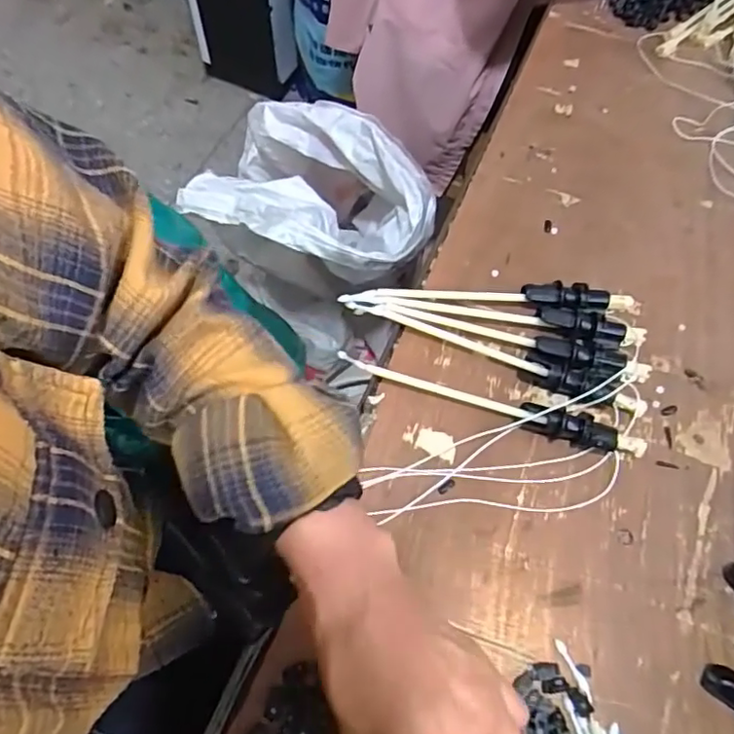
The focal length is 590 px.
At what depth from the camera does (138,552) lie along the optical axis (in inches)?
12.17

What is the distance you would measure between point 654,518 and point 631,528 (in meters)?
0.019

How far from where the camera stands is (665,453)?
42.2cm

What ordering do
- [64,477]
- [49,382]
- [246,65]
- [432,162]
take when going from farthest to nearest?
1. [246,65]
2. [432,162]
3. [49,382]
4. [64,477]

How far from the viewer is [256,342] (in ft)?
1.000

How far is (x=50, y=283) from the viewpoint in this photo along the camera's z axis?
0.753 ft

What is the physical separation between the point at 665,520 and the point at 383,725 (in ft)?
0.847

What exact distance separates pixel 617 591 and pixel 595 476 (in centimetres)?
7.5

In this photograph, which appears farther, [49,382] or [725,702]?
[725,702]

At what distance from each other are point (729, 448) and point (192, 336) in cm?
38.0

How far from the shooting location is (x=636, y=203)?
531mm

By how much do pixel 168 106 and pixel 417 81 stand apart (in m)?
0.962

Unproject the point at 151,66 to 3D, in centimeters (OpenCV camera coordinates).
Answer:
(-57.5, -80.0, 158.3)

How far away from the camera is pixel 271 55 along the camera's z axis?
57.46 inches

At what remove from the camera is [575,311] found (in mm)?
452

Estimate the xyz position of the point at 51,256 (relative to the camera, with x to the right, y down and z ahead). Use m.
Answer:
(-0.121, -0.042, 0.228)

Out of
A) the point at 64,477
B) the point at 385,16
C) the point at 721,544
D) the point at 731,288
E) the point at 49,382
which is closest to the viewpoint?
the point at 64,477

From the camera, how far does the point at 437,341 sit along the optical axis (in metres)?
0.453

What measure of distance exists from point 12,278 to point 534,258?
0.399 metres

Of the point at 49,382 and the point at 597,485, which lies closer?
the point at 49,382

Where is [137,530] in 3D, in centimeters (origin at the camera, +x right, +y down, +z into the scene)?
(-11.9, 8.5, 30.9)

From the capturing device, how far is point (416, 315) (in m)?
0.447

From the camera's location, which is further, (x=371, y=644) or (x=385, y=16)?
(x=385, y=16)
